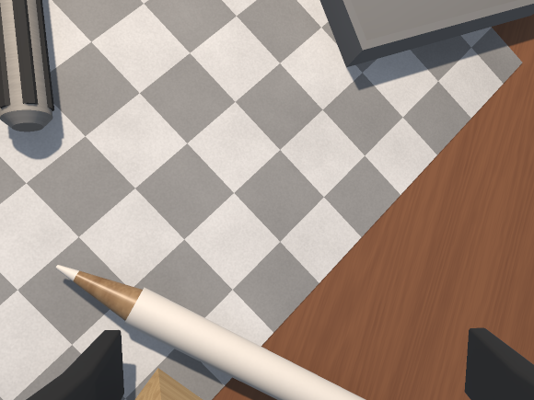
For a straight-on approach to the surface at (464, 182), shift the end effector 7.4 centimetres right and 4.7 centimetres up.
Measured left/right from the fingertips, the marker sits 1.9 centimetres left.
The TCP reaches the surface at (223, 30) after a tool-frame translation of 2.4 centimetres left, 10.5 centimetres up and 5.6 centimetres forward.
